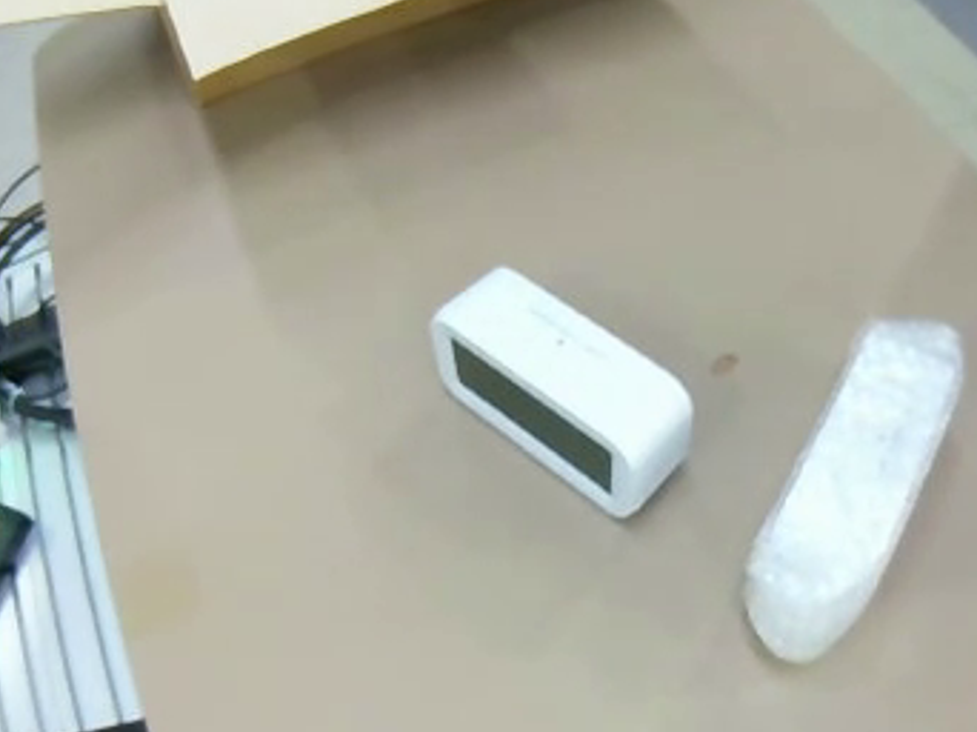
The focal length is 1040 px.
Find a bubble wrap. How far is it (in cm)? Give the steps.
Position in the image: (827, 538)
Edges: (802, 461), (909, 515)
Size in pixels = √((909 − 802)² + (515 − 461)²) = 120 px
Real size ≈ 5.3 cm
Depth = focal length × real size / size in pixels = 1040 × 5.3 / 120 = 45.9 cm
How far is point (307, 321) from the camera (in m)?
0.592
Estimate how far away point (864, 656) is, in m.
0.487
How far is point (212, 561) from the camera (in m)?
0.517
